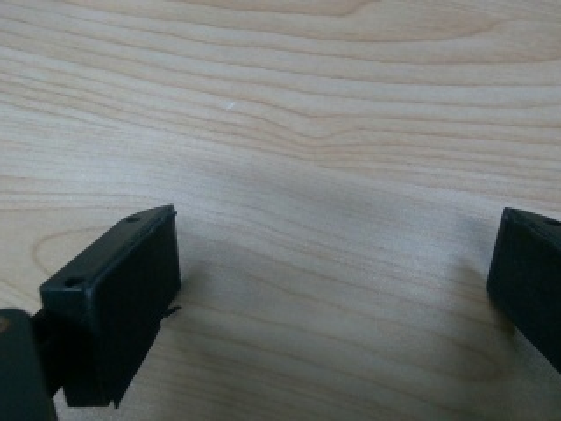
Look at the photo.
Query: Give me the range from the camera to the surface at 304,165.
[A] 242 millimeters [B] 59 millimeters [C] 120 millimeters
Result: [C]
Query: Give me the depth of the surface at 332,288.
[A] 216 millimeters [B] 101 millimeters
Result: [B]
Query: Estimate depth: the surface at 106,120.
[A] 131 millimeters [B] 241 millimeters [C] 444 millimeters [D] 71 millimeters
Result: [A]
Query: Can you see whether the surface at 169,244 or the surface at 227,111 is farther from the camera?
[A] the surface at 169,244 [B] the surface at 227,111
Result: [B]
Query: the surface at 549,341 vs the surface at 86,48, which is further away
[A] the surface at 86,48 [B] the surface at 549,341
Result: [A]
